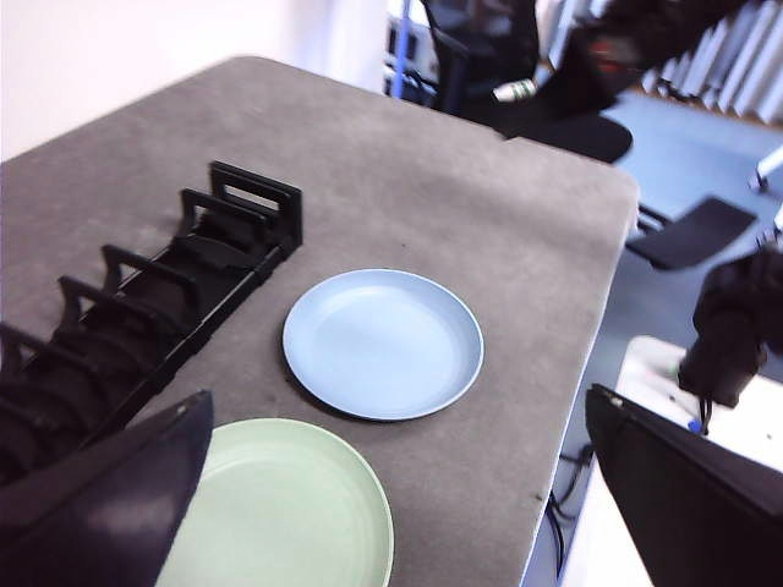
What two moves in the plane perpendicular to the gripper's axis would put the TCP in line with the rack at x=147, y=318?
The in-plane displacement from the gripper axis to the rack at x=147, y=318 amounts to 21.6 cm to the left and 11.4 cm down.
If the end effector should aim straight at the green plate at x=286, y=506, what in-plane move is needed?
Just 8.9 cm to the left and 23.8 cm down.
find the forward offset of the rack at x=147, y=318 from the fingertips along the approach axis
32.3 cm ahead.
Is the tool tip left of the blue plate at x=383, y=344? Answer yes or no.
no
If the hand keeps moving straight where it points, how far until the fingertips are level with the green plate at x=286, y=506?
23.7 cm along the approach axis.
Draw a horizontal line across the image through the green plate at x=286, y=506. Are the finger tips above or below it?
The finger tips appear above the green plate at x=286, y=506 in the image.
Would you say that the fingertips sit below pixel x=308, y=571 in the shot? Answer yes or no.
No.
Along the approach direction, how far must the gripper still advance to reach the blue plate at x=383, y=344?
I'd say 40.5 cm.
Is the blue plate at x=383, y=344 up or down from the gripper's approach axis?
To aim directly at the blue plate at x=383, y=344, the end effector must shift, in its own frame, down.
